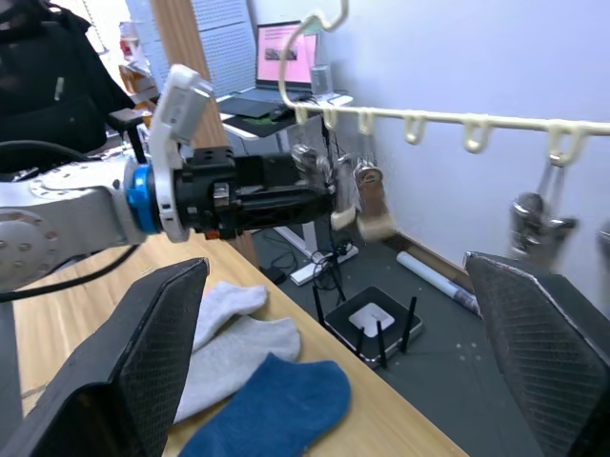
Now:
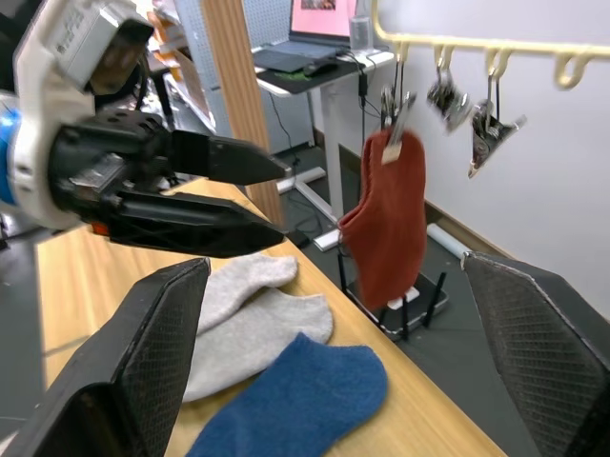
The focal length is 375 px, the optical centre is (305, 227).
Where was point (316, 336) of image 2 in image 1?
[285, 355]
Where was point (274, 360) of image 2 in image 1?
[247, 380]
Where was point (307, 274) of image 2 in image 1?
[277, 302]
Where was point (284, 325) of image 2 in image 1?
[255, 348]
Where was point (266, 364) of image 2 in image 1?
[239, 385]
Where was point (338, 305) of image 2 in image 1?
[306, 327]
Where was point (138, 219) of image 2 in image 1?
moved
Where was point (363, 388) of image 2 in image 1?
[329, 399]
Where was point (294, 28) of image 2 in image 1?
[259, 77]
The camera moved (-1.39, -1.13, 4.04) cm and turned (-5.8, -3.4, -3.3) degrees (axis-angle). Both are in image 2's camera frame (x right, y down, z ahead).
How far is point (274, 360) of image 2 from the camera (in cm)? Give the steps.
Same point in image 1: (247, 380)
Lens distortion: small
With the camera's turn undone = (247, 380) rotated by (5.8, 3.4, 3.3) degrees = (264, 334)
Parallax in y = 334 − 360 = -26 px
Pixels from centre = 334 − 227 = 107 px
Depth = (focal length × move down − pixels from centre × move ahead) / parallax = (375 × (-1.13) − 107 × 4.04) / (-26) = (-423.75 − 432.28) / (-26) = -856.03 / (-26) = 32.9 cm
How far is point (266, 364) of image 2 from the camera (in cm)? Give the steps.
Same point in image 1: (239, 385)
Lens distortion: small
With the camera's turn undone = (239, 385) rotated by (5.8, 3.4, 3.3) degrees = (256, 338)
Parallax in y = 338 − 364 = -26 px
Pixels from centre = 338 − 227 = 111 px
Depth = (focal length × move down − pixels from centre × move ahead) / parallax = (375 × (-1.13) − 111 × 4.04) / (-26) = (-423.75 − 448.44) / (-26) = -872.19 / (-26) = 33.5 cm
